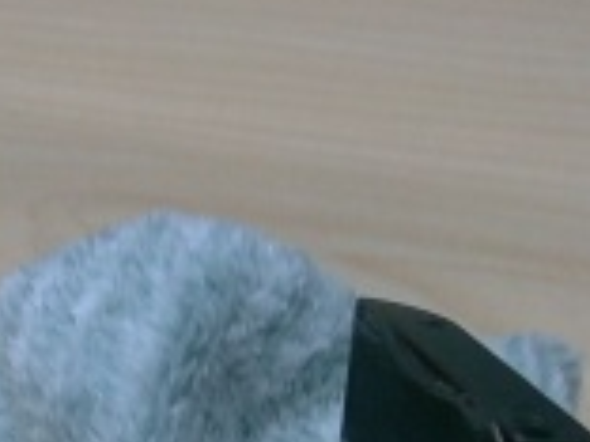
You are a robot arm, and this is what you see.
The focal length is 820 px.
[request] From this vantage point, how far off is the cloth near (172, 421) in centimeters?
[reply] 10.8
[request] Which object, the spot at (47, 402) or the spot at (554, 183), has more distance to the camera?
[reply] spot at (554, 183)
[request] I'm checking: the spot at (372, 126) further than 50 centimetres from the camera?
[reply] no
